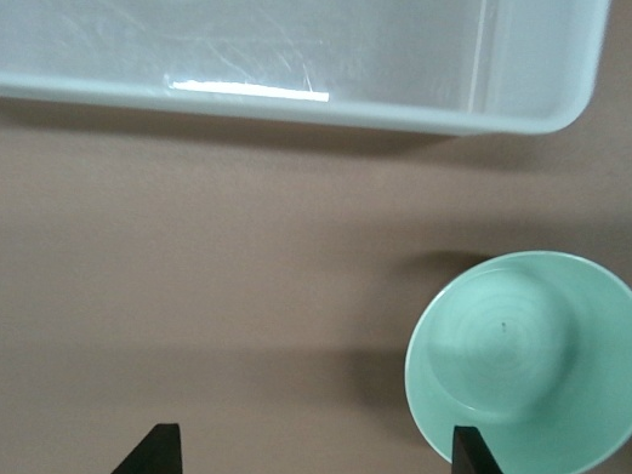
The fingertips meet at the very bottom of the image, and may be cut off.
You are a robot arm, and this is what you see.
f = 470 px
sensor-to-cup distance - 26.9 centimeters
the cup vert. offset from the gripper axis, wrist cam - up by 1.1 centimeters
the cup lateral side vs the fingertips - right
